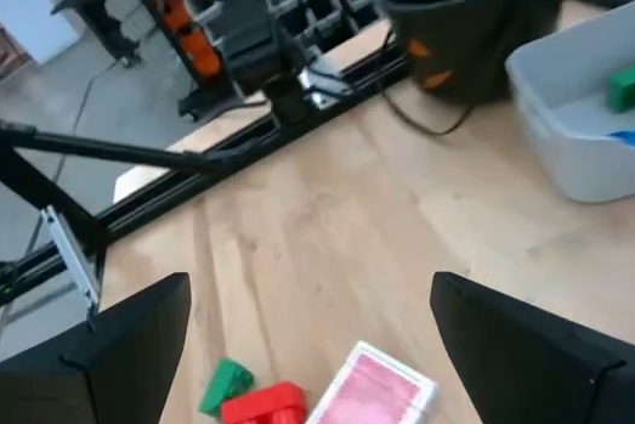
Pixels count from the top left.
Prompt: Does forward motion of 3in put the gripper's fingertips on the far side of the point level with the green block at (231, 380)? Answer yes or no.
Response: no

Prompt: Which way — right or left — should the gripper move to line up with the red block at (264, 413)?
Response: left

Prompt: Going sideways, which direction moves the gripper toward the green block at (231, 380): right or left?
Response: left

